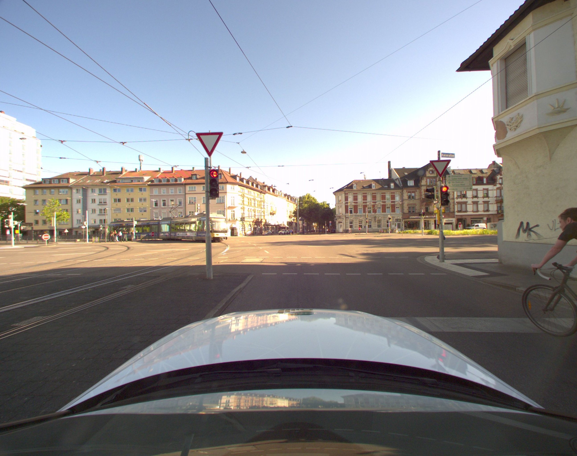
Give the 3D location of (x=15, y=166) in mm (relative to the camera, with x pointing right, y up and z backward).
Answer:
(-97642, 20897, -76042)

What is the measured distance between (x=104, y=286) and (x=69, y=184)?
7896 cm

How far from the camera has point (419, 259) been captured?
9710mm

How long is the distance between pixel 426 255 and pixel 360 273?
588 cm

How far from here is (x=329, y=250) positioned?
44.1 feet

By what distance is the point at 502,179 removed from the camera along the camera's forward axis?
293 inches

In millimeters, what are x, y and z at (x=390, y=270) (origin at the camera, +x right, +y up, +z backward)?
(3376, -1507, -7466)

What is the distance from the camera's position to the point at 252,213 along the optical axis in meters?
68.0

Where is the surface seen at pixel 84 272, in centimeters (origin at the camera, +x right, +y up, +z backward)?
(-740, -160, -769)

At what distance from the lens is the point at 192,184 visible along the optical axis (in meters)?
58.3

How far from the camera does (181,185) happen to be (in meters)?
58.4

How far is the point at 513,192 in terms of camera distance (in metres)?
7.18

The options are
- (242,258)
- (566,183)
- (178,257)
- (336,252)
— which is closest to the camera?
(566,183)

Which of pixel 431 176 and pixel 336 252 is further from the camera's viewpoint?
pixel 431 176

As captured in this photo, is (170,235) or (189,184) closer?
(170,235)

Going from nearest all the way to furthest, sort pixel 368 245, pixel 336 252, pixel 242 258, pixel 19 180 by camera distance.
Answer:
1. pixel 242 258
2. pixel 336 252
3. pixel 368 245
4. pixel 19 180

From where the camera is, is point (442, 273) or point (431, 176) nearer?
point (442, 273)

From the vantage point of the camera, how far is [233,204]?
59.3 m

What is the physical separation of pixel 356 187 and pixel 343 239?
38.2 metres

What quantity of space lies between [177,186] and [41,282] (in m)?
58.7

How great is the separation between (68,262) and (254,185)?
64.2m

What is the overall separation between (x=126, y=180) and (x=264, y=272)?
2738 inches

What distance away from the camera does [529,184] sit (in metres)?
6.69
